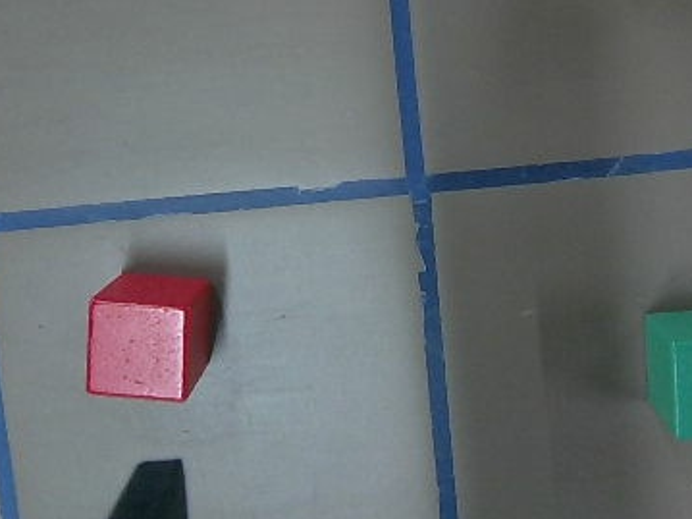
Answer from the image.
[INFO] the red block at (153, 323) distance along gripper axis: 25.8 cm
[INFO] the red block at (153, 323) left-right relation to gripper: left
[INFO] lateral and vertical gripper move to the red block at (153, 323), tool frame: 12.3 cm left; 5.2 cm down
